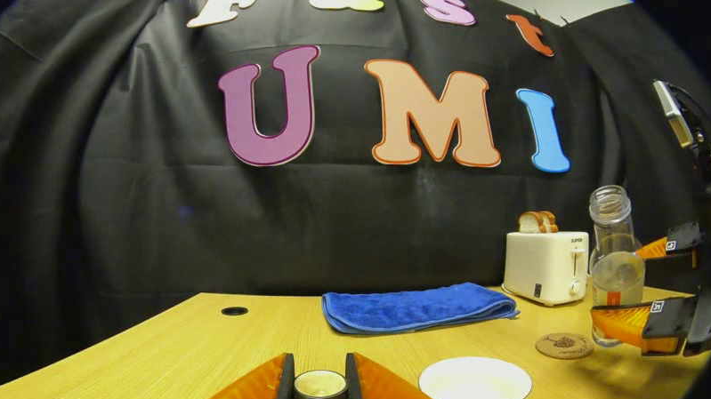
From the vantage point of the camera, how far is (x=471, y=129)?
0.675 meters

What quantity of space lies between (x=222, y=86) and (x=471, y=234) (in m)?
0.764

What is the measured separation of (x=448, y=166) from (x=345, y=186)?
10.16 inches

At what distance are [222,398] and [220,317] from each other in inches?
17.30

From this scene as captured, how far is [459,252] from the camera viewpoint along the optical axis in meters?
0.665

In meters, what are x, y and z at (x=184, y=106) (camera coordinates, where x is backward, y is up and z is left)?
(-0.612, 0.295, 0.430)

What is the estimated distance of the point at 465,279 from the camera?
66.7 centimetres

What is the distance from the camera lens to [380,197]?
65.9 cm

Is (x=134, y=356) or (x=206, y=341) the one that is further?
(x=206, y=341)

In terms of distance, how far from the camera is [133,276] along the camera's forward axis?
0.519 meters

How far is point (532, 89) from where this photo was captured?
695 millimetres

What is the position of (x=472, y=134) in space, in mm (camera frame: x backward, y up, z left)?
(-675, 194, -300)

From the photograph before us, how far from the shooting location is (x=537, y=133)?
0.681 metres

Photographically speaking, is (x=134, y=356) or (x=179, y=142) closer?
(x=134, y=356)

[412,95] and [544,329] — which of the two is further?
[412,95]

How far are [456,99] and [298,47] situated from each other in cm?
41.4

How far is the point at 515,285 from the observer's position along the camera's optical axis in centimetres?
58.5
